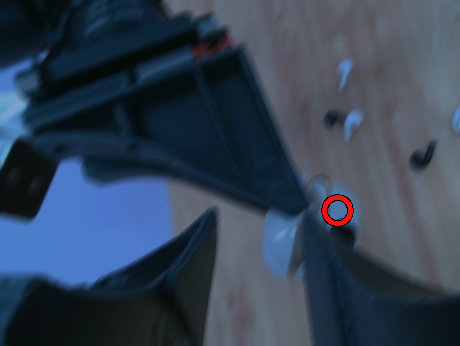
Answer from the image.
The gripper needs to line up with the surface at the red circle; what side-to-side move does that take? Should be 3.8 cm to the right.
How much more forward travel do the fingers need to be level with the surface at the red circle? 0.9 cm ahead.
